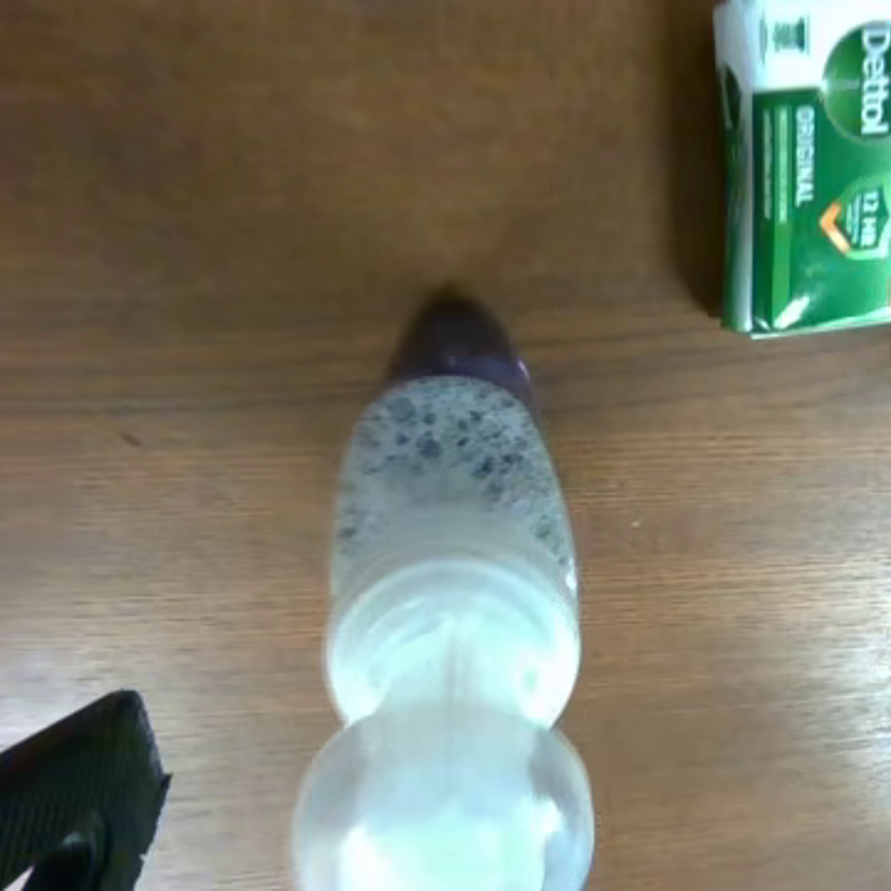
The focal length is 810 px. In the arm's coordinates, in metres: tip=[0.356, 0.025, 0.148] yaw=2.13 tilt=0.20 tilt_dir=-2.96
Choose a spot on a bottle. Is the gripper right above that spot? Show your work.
Bottle: pixel (446, 803)
Where the gripper would land: (543, 713)
Offset right in the picture: about -0.011 m
Offset up in the picture: about -0.005 m
Picture right, in the arm's axes = (cos(yaw), sin(yaw)) = (cos(2.13), sin(2.13)) = (-0.531, 0.848)
Picture up, in the arm's axes = (-sin(yaw), cos(yaw)) = (-0.848, -0.531)
Move = offset right * picture right + offset up * picture up = -0.011 * (-0.531, 0.848) + (-0.005) * (-0.848, -0.531) = (0.010, -0.007) m
Target = tip + move = (0.356, 0.025) + (0.010, -0.007) = (0.366, 0.018) m
Length of the move = sqrt(0.010^2 + (-0.007)^2) = 0.012 m
Lined up (within 0.02 m)? 0.012 < 0.02, so yes
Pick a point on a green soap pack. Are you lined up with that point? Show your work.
Green soap pack: pixel (827, 60)
Where the gripper would land: (543, 713)
Offset right in the picture: about 0.078 m
Offset up in the picture: about 0.098 m
Picture right, in the arm's axes = (cos(yaw), sin(yaw)) = (cos(2.13), sin(2.13)) = (-0.531, 0.848)
Picture up, in the arm's axes = (-sin(yaw), cos(yaw)) = (-0.848, -0.531)
Move = offset right * picture right + offset up * picture up = 0.078 * (-0.531, 0.848) + 0.098 * (-0.848, -0.531) = (-0.125, 0.014) m
Target = tip + move = (0.356, 0.025) + (-0.125, 0.014) = (0.231, 0.039) m
Length of the move = sqrt((-0.125)^2 + 0.014^2) = 0.126 m
Lined up (within 0.02 m)? 0.126 >= 0.02, so no
